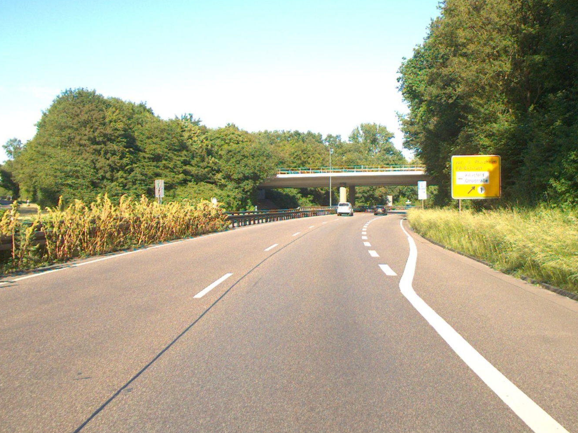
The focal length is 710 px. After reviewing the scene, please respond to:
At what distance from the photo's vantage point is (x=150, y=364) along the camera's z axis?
21.0 feet

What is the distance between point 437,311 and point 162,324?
3.82 m

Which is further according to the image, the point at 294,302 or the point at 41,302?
the point at 294,302

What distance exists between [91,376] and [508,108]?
39779mm

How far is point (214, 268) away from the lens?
1504cm

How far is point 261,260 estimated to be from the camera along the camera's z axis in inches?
676

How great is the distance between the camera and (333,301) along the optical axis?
34.3ft

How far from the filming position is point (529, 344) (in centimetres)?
754

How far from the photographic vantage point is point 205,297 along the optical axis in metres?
10.6

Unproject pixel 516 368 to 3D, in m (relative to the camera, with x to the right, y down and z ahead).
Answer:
(2.10, 1.35, 6.40)

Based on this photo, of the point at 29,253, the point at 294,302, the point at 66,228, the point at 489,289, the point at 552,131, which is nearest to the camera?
the point at 294,302

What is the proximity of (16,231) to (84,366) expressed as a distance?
1024cm

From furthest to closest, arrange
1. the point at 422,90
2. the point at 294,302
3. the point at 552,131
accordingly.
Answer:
the point at 422,90, the point at 552,131, the point at 294,302

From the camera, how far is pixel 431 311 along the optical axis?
9.85 meters

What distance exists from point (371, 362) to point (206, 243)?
1623 cm

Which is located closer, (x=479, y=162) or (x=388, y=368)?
(x=388, y=368)

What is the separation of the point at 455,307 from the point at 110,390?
591 centimetres

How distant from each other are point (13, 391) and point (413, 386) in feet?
10.1

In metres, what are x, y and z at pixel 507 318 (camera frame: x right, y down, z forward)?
(2.92, 1.31, 9.29)

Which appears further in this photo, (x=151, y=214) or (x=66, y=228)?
(x=151, y=214)

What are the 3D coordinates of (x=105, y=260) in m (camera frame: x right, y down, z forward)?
(-4.07, 0.93, 16.08)

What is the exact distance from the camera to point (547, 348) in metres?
7.35

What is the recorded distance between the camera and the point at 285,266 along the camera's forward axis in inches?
638
